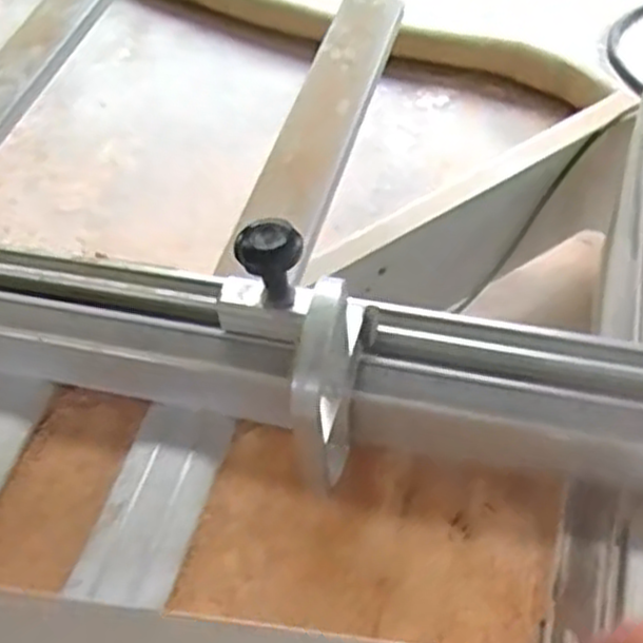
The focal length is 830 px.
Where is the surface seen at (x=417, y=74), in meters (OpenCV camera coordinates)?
(0.298, -0.766, 2.616)

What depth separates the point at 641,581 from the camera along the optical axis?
58.1 centimetres

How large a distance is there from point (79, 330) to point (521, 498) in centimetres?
38.0

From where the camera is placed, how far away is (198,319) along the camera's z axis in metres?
0.669

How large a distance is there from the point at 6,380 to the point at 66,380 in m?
0.057

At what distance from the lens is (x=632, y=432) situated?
58.7cm

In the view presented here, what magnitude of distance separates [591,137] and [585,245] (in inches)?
16.18

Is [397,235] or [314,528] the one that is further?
[397,235]

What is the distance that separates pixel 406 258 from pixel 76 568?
1108 mm

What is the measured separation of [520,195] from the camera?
1.718 meters

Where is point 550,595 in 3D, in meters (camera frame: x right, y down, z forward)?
(0.162, 0.193, 0.585)

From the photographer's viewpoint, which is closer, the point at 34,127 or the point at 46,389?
the point at 46,389

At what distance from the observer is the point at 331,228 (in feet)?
7.259

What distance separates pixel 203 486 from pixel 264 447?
0.061 meters

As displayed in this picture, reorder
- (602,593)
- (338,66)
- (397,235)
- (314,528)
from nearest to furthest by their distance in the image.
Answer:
1. (602,593)
2. (314,528)
3. (338,66)
4. (397,235)

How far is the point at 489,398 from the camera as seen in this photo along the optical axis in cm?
61.9

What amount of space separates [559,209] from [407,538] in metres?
1.345

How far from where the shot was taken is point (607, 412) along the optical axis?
59.5 cm

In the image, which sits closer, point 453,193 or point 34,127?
point 453,193

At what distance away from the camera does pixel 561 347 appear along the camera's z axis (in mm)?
623

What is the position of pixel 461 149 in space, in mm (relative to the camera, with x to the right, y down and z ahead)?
(367, -453, 2215)

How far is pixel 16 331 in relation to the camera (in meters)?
0.705

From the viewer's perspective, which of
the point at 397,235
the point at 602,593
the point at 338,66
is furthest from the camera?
the point at 397,235
